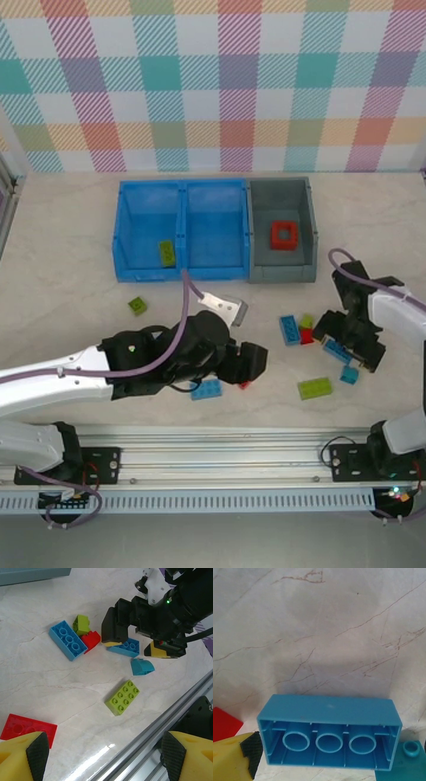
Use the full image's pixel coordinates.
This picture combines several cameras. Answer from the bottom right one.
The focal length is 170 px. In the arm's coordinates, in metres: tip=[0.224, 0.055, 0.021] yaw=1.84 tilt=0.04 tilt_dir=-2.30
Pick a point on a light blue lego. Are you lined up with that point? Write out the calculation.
Light blue lego: at (329, 734)
Where the gripper would land: (343, 740)
Error right in the image ≈ -0.007 m
Error up in the image ≈ 0.013 m
Image right, in the arm's axes = (cos(yaw), sin(yaw)) = (cos(1.84), sin(1.84)) = (-0.266, 0.964)
Image up, in the arm's axes = (-sin(yaw), cos(yaw)) = (-0.964, -0.266)
Move = error right × image right + error up × image up = -0.007 × (-0.266, 0.964) + 0.013 × (-0.964, -0.266) = (-0.011, -0.010) m
New position = tip + move = (0.224, 0.055) + (-0.011, -0.010) = (0.213, 0.045) m
Distance to move = √((-0.011)² + (-0.010)²) = 0.015 m
Lined up (within 0.02 m)? 0.015 < 0.02, so yes
